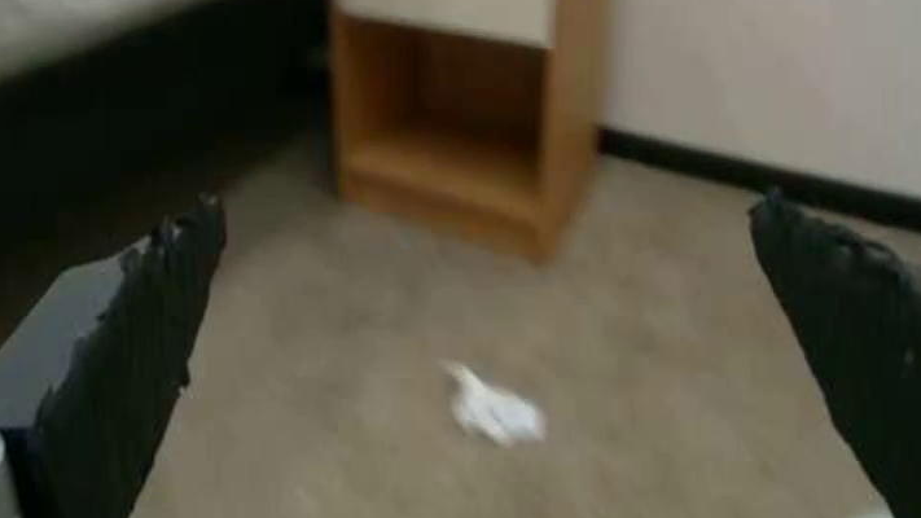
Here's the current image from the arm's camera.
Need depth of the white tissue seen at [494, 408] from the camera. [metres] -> The white tissue seen at [494, 408] sits about 0.770 m away.
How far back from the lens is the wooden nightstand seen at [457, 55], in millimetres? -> That's 1295 mm.
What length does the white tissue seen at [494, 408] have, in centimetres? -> Estimated 11.8 cm.
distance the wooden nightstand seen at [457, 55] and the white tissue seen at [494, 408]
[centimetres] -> Approximately 67.8 cm.
